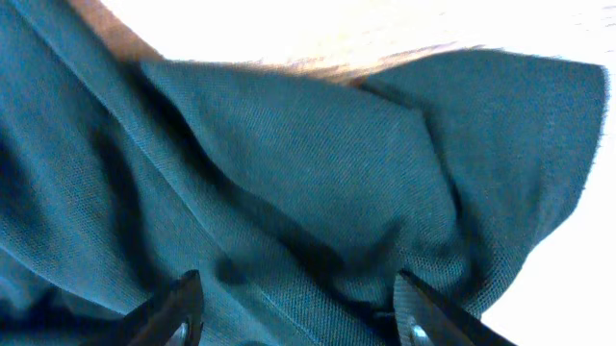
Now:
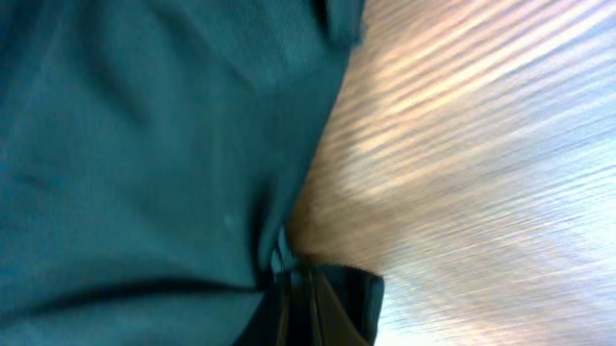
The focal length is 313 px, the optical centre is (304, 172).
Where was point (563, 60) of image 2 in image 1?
out of view
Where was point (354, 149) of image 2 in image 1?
out of view
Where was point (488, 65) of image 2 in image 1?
out of view
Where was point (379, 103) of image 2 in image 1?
out of view
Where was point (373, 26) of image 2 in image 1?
out of view
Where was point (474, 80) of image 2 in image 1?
out of view
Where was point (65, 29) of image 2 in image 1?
out of view
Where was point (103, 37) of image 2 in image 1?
out of view
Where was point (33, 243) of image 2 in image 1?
out of view
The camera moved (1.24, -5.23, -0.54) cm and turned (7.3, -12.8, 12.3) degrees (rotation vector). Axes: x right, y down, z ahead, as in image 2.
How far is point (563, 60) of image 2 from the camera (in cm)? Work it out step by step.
Same point in image 1: out of view, so can't triangulate
Estimated depth ≈ 8.4 cm
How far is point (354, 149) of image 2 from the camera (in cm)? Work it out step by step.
Same point in image 1: out of view, so can't triangulate
Estimated depth ≈ 10.7 cm
